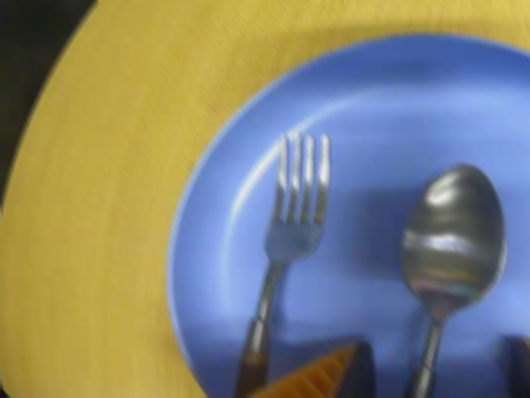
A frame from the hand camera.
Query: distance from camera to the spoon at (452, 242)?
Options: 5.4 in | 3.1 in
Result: 5.4 in
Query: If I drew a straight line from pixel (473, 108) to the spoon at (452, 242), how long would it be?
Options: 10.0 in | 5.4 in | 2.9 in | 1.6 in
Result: 2.9 in
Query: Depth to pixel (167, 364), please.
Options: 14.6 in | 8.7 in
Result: 8.7 in
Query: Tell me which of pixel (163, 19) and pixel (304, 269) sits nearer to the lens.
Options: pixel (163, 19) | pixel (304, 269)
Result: pixel (304, 269)
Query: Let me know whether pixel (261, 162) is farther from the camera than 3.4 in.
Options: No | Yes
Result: Yes
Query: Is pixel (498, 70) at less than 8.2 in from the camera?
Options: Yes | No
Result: Yes
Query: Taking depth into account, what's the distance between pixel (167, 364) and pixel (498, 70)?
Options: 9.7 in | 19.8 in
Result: 9.7 in
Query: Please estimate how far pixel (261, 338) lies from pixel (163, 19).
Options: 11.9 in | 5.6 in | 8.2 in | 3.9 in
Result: 11.9 in
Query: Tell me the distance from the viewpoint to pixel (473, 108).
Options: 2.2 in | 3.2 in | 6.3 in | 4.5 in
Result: 6.3 in
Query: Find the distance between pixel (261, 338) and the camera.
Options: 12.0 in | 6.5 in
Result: 6.5 in
